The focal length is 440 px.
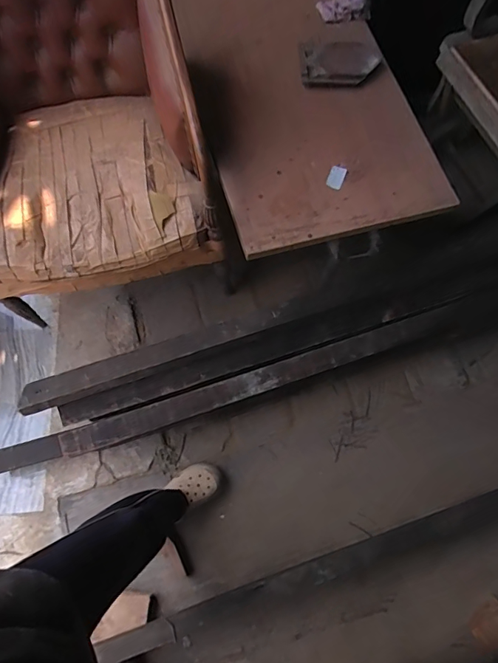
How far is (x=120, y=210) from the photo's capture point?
116.6cm

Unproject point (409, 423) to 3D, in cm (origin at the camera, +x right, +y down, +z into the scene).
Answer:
(53.3, 30.5, 146.4)

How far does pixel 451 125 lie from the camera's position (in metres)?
1.739

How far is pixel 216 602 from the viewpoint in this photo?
3.882 ft

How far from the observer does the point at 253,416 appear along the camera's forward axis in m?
1.434

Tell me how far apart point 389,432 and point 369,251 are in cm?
61.4

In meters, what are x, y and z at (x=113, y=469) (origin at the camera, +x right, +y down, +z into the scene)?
(-0.421, 0.430, 1.370)

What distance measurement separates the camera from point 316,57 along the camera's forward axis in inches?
51.79

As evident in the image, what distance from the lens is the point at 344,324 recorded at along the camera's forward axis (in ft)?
4.339

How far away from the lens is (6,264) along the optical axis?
3.627 ft

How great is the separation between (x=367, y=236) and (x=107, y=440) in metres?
0.905

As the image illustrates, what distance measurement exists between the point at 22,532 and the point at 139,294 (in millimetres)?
841

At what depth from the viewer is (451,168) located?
70.57 inches

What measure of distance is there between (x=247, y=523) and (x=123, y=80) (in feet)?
4.470

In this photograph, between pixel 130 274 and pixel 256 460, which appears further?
pixel 256 460

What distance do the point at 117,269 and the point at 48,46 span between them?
0.674 metres

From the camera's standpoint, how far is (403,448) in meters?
1.434

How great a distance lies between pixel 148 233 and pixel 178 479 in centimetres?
71.3

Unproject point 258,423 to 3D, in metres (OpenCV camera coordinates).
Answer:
(0.032, 0.298, 1.430)

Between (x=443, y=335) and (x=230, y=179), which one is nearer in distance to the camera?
(x=230, y=179)

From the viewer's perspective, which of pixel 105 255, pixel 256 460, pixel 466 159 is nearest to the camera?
pixel 105 255

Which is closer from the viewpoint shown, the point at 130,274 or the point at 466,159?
the point at 130,274

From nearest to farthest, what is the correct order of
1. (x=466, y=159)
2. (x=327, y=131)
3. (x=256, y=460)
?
(x=327, y=131) < (x=256, y=460) < (x=466, y=159)
